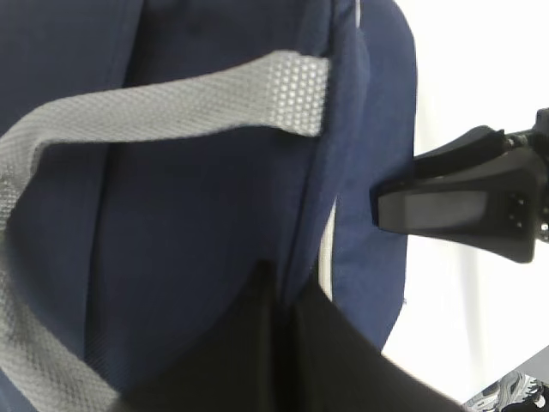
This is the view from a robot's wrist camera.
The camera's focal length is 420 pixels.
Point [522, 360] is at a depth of 58.7cm.
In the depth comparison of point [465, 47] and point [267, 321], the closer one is point [267, 321].
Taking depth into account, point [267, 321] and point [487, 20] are 58.4cm apart.
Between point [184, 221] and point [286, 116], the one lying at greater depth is point [184, 221].
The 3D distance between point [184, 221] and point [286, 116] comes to 4.8cm.
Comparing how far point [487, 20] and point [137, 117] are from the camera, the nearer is point [137, 117].
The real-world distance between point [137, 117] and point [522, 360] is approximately 65.8cm.
